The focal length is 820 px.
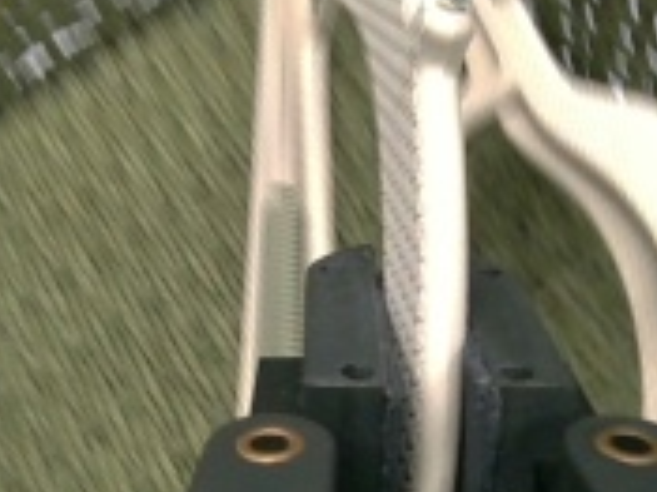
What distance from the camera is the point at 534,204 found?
0.241 metres

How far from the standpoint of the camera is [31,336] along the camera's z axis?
252 millimetres

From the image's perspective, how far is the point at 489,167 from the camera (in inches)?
9.84

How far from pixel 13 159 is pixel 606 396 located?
0.212m

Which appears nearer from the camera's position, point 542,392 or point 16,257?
point 542,392

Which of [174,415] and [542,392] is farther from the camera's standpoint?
[174,415]

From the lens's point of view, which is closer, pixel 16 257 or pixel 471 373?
pixel 471 373

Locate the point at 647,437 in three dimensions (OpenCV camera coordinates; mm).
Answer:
(29, 17, 73)

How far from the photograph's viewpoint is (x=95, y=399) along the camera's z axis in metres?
0.237

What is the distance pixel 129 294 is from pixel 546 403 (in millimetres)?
192

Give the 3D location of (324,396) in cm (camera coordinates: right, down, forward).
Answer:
(0.0, 1.5, 7.9)

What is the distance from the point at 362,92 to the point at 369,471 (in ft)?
0.668

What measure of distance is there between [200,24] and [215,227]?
88 millimetres

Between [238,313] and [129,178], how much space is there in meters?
0.068

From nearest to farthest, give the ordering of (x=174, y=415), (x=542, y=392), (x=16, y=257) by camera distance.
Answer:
1. (x=542, y=392)
2. (x=174, y=415)
3. (x=16, y=257)

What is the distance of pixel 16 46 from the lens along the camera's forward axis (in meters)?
0.291

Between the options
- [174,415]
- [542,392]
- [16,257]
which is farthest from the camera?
[16,257]

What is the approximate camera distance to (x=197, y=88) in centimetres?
28.8

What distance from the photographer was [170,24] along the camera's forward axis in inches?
12.02

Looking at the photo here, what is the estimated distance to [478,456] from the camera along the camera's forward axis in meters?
0.081

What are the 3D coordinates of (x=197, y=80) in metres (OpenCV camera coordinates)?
(-0.047, -0.058, 0.290)

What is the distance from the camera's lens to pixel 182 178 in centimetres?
27.0

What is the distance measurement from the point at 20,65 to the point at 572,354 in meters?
0.215
